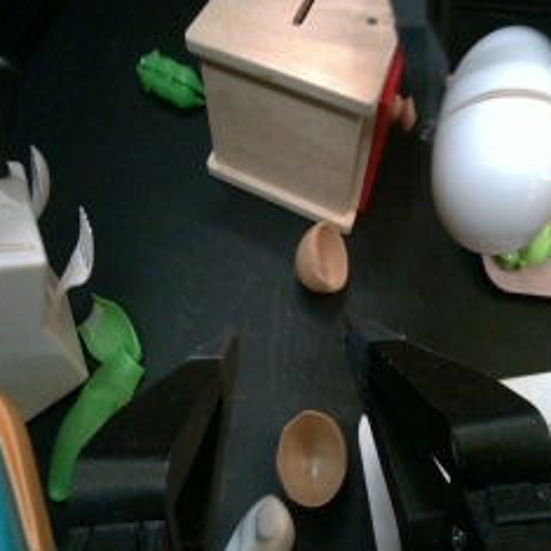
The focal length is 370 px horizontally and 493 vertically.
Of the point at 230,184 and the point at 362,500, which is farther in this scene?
the point at 230,184

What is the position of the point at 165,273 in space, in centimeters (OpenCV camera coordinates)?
(-9.0, -0.1, 30.3)

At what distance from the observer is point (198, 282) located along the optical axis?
0.981ft

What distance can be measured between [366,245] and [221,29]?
0.561 ft

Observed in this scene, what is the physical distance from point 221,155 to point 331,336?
0.159 meters

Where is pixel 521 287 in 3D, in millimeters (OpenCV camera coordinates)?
(198, 7, 288)

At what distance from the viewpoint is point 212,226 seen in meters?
0.320

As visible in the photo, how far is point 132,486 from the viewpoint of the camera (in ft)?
0.229

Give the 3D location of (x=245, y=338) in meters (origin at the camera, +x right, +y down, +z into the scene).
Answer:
(-0.023, 0.036, 0.279)

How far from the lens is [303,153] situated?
11.70 inches

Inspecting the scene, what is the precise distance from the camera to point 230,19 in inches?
10.96

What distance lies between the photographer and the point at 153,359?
274mm

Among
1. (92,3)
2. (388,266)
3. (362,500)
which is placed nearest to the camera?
(362,500)

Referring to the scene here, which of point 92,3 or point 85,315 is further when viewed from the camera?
point 92,3

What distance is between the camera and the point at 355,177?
29.7 cm

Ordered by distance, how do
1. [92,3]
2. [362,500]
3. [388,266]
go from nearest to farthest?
[362,500], [388,266], [92,3]

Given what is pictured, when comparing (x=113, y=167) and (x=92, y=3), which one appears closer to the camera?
(x=113, y=167)

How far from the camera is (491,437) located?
0.234ft

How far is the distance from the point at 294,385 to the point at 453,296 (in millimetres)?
141

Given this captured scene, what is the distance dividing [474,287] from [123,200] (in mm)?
307

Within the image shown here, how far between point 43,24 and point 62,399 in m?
0.358

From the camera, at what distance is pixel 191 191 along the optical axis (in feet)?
1.103

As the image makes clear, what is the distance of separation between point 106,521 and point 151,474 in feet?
0.034
